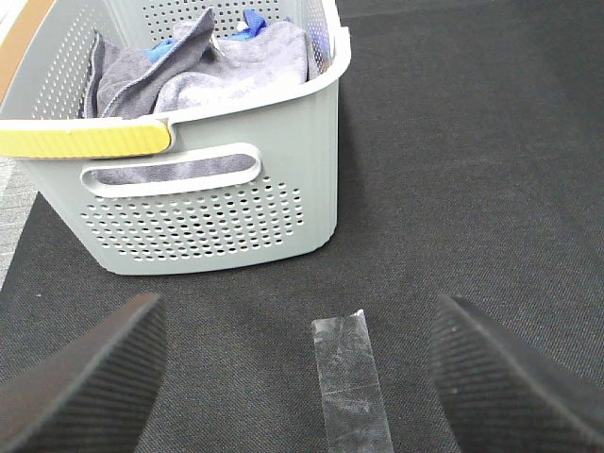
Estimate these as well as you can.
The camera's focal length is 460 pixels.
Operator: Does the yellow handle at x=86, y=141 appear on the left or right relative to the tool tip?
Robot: left
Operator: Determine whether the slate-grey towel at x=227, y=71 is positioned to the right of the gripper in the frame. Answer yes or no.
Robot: no
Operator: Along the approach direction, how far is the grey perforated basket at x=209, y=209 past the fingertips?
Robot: 23.4 cm
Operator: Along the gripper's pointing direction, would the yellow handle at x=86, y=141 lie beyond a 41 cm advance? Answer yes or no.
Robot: no
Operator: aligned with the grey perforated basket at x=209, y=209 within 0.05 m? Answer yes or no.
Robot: no
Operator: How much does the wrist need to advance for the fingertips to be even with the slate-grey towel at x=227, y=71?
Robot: 40.8 cm
